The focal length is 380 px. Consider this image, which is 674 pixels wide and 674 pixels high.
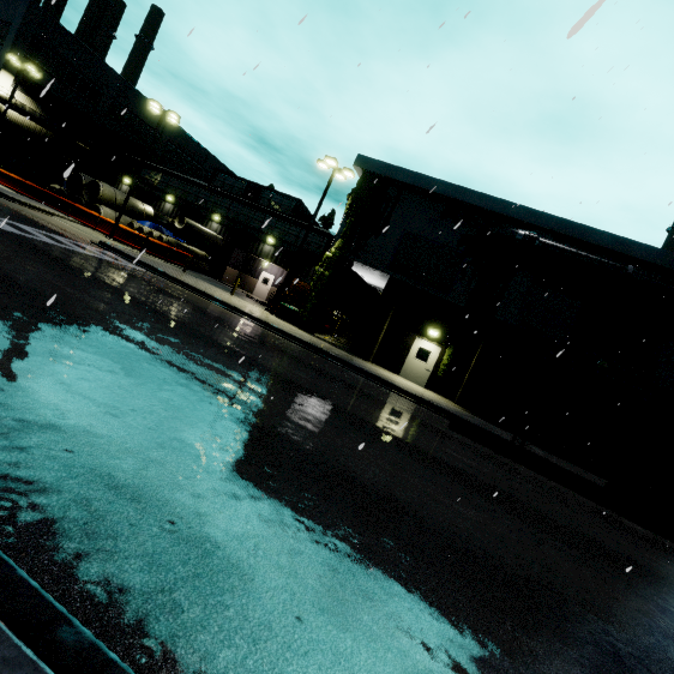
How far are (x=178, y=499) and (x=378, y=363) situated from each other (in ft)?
60.7

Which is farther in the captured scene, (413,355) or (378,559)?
(413,355)

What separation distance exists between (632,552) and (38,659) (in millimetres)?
10970

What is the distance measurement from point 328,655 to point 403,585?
1359 millimetres

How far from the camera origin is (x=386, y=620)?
3.34m

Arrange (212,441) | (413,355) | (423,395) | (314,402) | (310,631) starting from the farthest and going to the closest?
(413,355) → (423,395) → (314,402) → (212,441) → (310,631)

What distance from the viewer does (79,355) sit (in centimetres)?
598

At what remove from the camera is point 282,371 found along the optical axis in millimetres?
11031

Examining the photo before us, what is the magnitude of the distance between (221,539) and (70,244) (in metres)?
18.8

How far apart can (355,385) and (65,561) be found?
38.1 feet

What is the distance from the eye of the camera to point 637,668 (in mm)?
4235

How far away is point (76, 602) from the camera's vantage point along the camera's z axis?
94.9 inches

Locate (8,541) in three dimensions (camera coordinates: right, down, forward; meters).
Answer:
(-2.12, 1.32, 2.61)

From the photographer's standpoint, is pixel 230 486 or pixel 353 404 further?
pixel 353 404

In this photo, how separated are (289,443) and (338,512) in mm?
1694

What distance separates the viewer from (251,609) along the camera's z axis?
2.88 metres

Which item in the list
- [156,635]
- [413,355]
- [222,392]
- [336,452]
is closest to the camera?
[156,635]

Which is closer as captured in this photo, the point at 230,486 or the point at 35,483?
the point at 35,483

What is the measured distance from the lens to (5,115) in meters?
32.1

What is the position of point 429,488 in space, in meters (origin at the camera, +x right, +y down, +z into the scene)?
(1.68, 2.71, 6.92)

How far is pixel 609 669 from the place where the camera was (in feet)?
13.1

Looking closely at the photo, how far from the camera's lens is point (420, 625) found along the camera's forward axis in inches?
136

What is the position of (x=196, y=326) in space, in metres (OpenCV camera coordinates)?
(-4.27, -0.32, 11.82)
